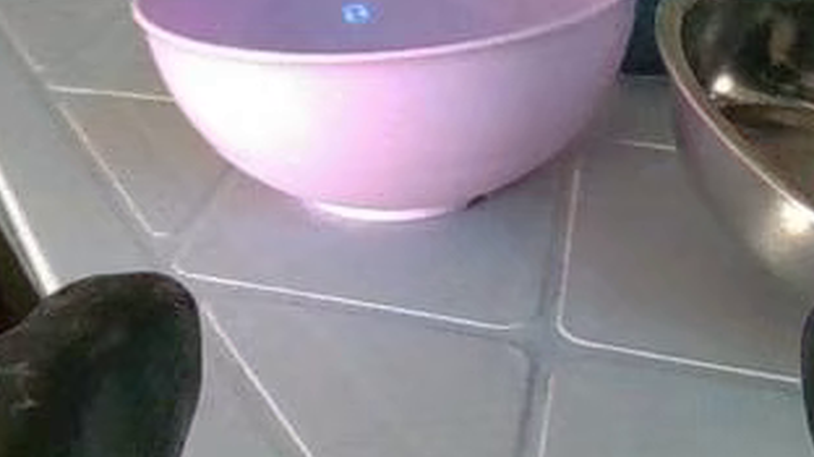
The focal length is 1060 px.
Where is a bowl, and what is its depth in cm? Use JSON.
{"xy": [387, 63], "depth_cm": 23.3}
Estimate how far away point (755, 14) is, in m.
0.278
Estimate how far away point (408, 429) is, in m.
0.224
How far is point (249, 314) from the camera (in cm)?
26.4
